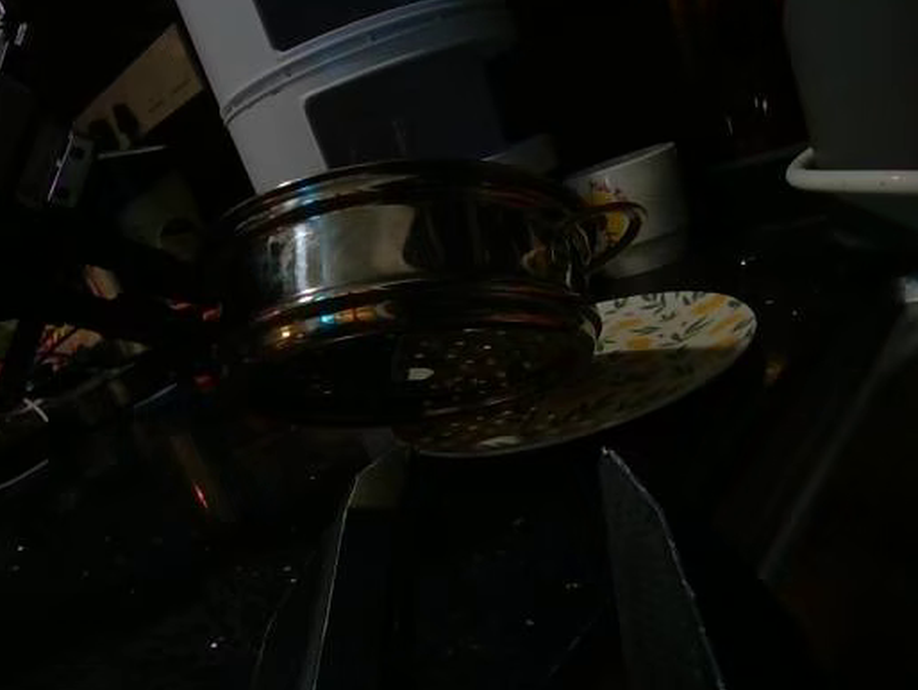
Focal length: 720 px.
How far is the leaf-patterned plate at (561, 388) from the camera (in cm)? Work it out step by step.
Physical size ≈ 17.2 cm
Opposite edges: (429, 455), (738, 300)
Size in pixels = √((738 − 429)² + (455 − 300)²) = 346 px
Distance from the camera = focal length × physical size / size in pixels = 720 × 17.2 / 346 = 35.8 cm
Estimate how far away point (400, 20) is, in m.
0.461
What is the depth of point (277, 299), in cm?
24.8
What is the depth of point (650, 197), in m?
0.510
